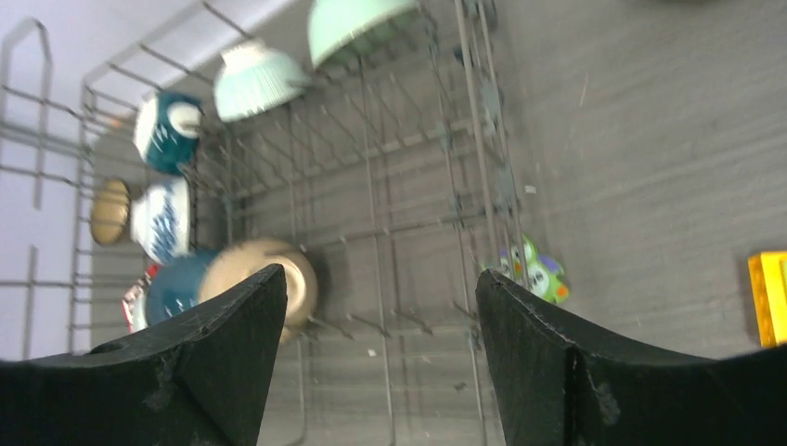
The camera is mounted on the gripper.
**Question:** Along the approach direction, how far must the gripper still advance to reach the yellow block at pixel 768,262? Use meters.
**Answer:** 0.069 meters

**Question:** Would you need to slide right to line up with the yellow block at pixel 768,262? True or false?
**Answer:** true

